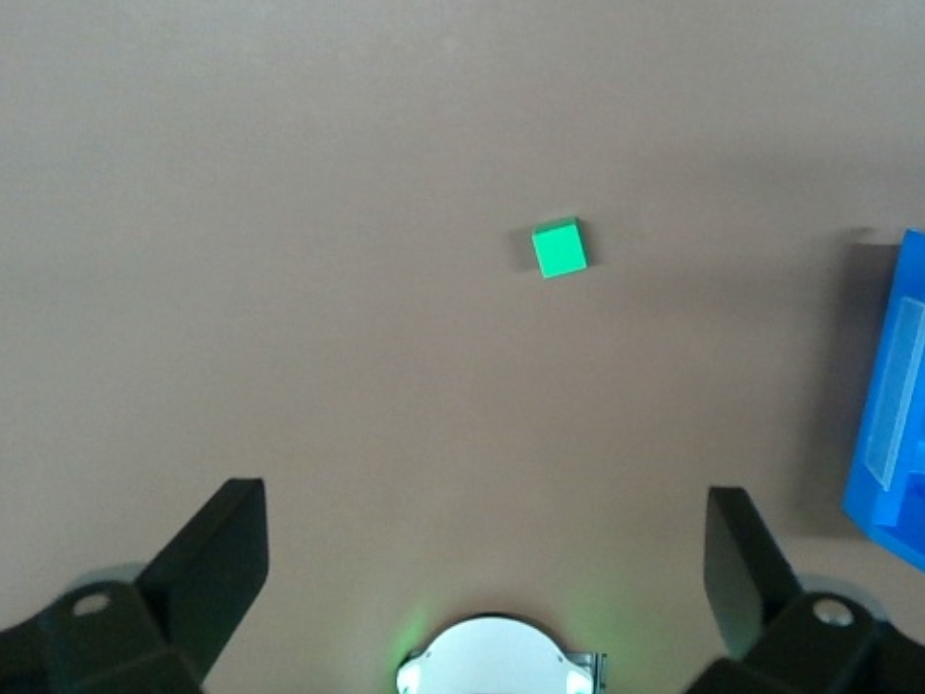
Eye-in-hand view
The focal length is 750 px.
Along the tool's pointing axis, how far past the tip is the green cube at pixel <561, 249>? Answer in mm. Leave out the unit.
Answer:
423
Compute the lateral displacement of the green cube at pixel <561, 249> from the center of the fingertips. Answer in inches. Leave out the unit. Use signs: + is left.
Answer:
-1.2
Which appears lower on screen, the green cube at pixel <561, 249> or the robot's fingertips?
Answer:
the robot's fingertips
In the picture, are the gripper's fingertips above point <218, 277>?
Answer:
no
